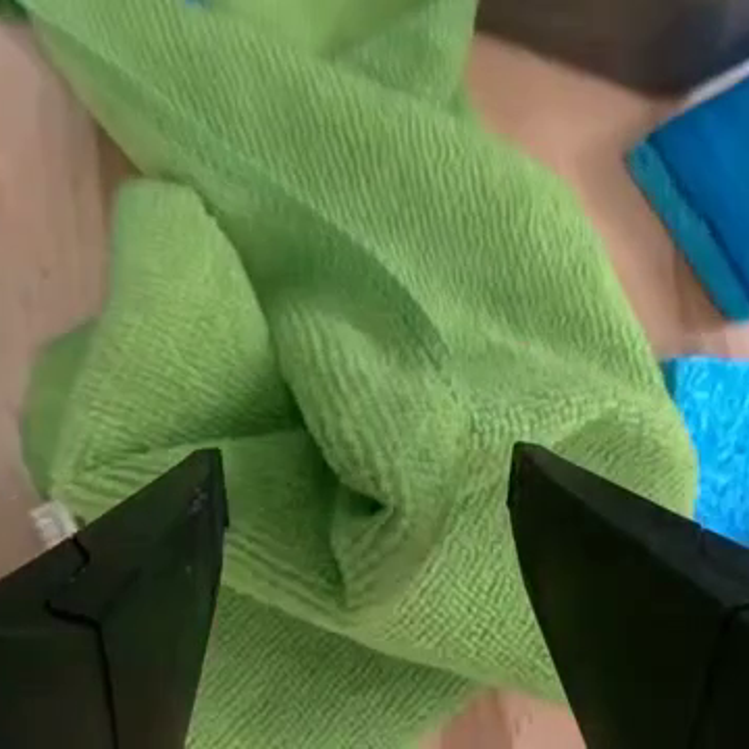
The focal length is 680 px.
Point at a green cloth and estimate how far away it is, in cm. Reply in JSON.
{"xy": [367, 323], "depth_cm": 13.1}
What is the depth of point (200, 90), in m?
0.146
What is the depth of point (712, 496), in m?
0.179
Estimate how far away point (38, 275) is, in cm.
18.3
